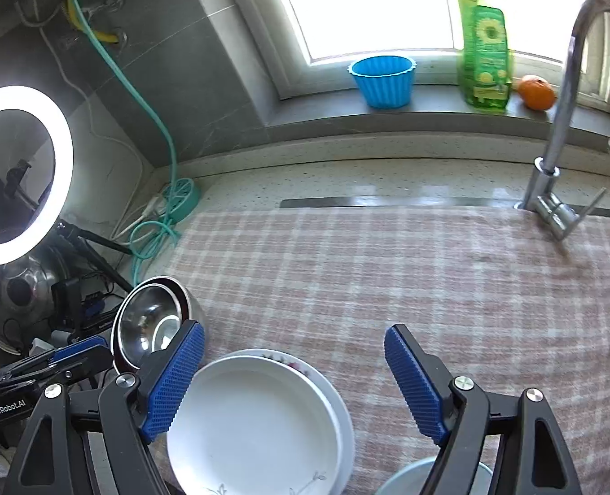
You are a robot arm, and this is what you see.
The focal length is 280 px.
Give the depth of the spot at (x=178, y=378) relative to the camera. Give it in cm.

8.3 cm.

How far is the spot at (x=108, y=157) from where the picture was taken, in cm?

49.7 cm.

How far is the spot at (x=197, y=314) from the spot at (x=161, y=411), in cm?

23.7 cm.

